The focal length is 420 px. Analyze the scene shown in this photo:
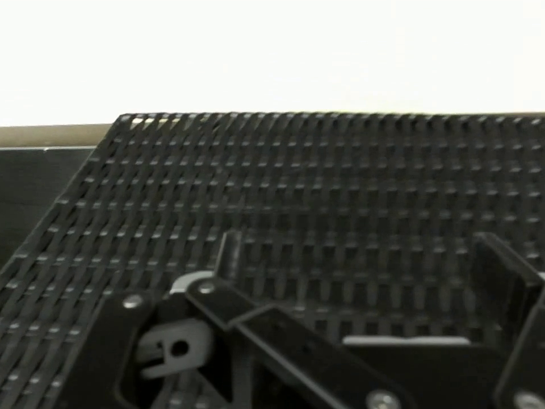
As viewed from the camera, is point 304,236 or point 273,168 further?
point 273,168

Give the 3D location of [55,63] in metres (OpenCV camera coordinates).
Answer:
(-0.230, -0.150, 0.448)

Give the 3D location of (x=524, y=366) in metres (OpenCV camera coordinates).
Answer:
(0.048, 0.031, 0.078)

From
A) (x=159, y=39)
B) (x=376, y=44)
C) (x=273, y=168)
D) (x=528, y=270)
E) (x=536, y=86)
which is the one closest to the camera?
(x=528, y=270)

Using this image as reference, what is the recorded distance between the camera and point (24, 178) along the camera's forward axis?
39.2cm

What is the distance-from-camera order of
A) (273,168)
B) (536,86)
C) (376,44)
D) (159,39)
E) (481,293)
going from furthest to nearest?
(159,39) > (376,44) > (536,86) > (273,168) > (481,293)

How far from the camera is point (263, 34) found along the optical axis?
1.391 ft

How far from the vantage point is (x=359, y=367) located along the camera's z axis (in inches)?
3.04

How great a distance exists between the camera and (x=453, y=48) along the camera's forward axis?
36.1 centimetres

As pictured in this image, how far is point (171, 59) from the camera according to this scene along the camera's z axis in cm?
41.9

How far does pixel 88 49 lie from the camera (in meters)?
0.460

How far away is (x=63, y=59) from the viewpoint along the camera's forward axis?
1.482 ft

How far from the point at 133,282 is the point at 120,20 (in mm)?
402

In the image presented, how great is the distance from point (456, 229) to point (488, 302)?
7.9 cm

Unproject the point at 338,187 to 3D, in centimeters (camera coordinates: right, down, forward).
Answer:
(4.0, -1.0, 25.0)

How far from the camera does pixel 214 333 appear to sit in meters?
0.106

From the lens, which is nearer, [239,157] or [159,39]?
[239,157]

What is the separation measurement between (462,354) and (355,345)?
0.93 inches

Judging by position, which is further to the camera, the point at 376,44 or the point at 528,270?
the point at 376,44

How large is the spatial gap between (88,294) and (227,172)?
10.9 cm

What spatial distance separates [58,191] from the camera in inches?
15.65

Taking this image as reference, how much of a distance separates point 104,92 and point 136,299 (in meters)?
0.341

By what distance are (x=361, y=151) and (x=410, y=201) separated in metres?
0.052
